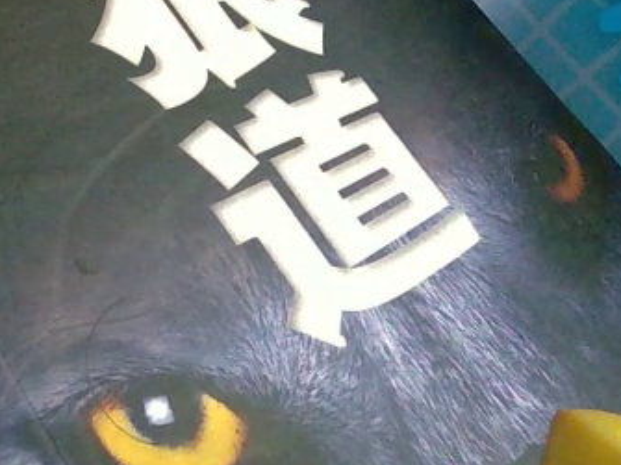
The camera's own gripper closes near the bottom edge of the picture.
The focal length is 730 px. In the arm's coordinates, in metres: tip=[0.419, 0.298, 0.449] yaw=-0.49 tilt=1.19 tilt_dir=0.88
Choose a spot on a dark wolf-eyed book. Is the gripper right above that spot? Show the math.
Dark wolf-eyed book: pixel (197, 226)
Spot straight below the gripper: (238, 455)
Offset right in the image ~ -0.008 m
Offset up in the image ~ 0.033 m
Image right, in the arm's axes = (cos(yaw), sin(yaw)) = (cos(-0.49), sin(-0.49)) = (0.882, -0.471)
Image up, in the arm's axes = (-sin(yaw), cos(yaw)) = (0.471, 0.882)
Move = offset right * image right + offset up * image up = -0.008 * (0.882, -0.471) + 0.033 * (0.471, 0.882) = (0.008, 0.033) m
New position = tip + move = (0.419, 0.298) + (0.008, 0.033) = (0.427, 0.331) m
Length of the move = sqrt(0.008**2 + 0.033**2) = 0.034 m
Lined up (within 0.02 m)? 0.034 >= 0.02, so no
